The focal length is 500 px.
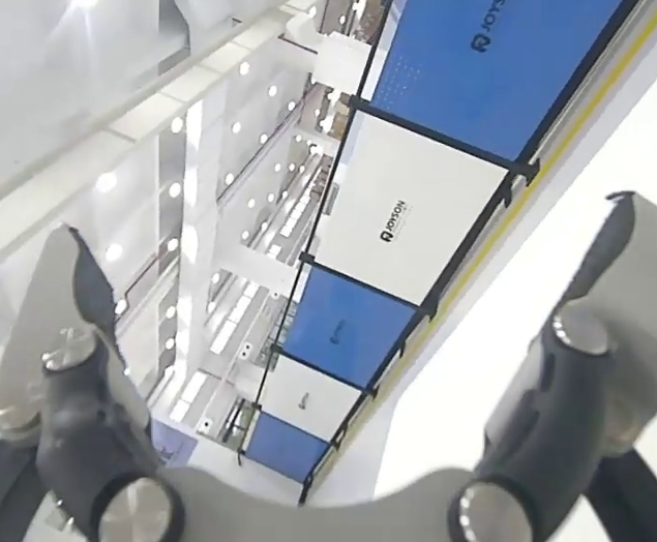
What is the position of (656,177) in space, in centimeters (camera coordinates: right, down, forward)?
(25.5, -7.5, 34.8)

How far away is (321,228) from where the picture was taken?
130.31 inches

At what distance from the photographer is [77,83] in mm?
5068

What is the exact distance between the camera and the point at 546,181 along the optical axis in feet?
7.47

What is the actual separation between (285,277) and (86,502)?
623.4cm

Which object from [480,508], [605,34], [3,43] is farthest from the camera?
[3,43]

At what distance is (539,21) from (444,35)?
43.4 centimetres

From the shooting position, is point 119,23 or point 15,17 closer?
point 15,17

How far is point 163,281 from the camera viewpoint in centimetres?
679.9

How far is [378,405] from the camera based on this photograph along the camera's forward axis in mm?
3919

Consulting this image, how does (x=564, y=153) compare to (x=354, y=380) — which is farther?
(x=354, y=380)

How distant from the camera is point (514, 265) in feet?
1.88

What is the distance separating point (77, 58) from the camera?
15.911ft

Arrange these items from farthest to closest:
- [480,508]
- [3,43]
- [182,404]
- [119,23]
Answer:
[182,404], [119,23], [3,43], [480,508]

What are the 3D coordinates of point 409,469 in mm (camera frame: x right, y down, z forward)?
(117, 265, 689)

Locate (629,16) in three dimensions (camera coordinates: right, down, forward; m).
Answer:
(1.338, -1.131, 1.885)

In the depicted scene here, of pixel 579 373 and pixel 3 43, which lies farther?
pixel 3 43

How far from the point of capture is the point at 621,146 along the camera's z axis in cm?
41.6

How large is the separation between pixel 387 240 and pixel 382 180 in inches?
18.65

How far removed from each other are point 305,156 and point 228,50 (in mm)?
1891

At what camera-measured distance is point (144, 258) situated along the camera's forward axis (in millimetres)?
6826

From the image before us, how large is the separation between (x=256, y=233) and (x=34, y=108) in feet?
9.69

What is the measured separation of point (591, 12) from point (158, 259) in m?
6.10
